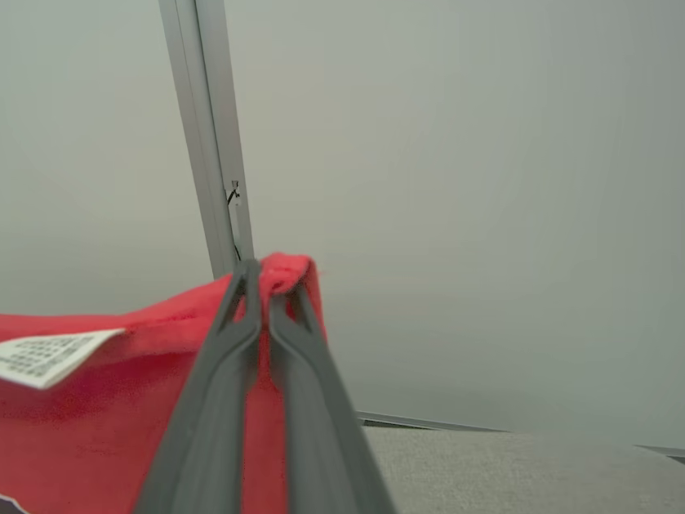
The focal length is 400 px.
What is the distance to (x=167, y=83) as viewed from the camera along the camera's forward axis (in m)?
0.42

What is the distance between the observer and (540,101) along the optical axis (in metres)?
0.43

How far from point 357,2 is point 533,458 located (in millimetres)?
437

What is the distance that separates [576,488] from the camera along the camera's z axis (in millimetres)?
341

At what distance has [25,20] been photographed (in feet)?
1.23

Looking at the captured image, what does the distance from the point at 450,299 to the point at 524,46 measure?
301 mm

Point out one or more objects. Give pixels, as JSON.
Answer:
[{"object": "small white label", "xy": [31, 357]}]

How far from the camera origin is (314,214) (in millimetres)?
499

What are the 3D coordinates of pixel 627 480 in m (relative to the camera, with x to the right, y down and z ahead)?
(0.224, 0.177, 0.350)

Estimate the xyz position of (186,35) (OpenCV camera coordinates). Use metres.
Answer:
(-0.163, -0.235, 0.395)

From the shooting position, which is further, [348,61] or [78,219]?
[78,219]

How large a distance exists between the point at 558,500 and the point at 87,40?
0.61 m

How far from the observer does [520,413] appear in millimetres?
674

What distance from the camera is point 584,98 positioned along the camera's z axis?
1.396 ft

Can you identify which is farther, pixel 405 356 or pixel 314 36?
pixel 405 356

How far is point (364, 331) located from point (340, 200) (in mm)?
209

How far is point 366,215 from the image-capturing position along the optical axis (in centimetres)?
49.8
